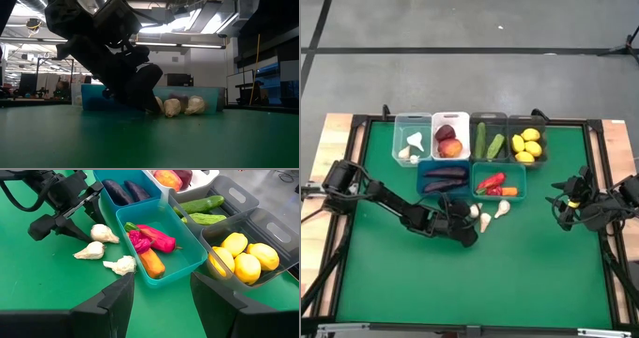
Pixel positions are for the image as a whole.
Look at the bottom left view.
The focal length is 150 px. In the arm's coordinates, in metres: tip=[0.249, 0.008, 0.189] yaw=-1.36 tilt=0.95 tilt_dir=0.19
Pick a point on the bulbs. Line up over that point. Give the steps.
Bulbs: pixel (91, 250)
Spot straight below the gripper: (152, 325)
Gap right in the image ≈ -0.129 m
Gap up in the image ≈ 0.139 m
Image right, in the arm's axes = (cos(yaw), sin(yaw)) = (cos(-1.36), sin(-1.36)) = (0.209, -0.978)
Image up, in the arm's axes = (-sin(yaw), cos(yaw)) = (0.978, 0.209)
Move = gap right × image right + gap up × image up = -0.129 × (0.209, -0.978) + 0.139 × (0.978, 0.209) = (0.109, 0.155) m
New position = tip + move = (0.249, 0.008) + (0.109, 0.155) = (0.358, 0.163) m
Distance to move = √(0.109² + 0.155²) = 0.189 m
Lined up to begin with (within 0.02 m)? 0.189 ≥ 0.02, so no
